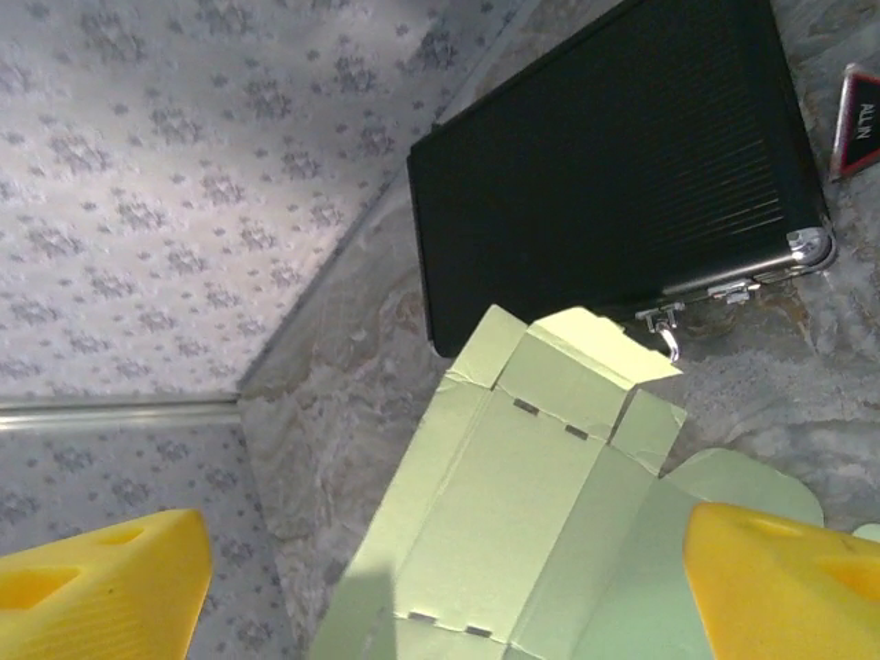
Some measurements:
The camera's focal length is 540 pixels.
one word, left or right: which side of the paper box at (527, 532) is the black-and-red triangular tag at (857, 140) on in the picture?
Right.

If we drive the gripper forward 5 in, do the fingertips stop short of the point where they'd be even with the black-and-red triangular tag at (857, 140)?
Yes.

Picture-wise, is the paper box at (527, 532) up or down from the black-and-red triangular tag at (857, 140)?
Down.

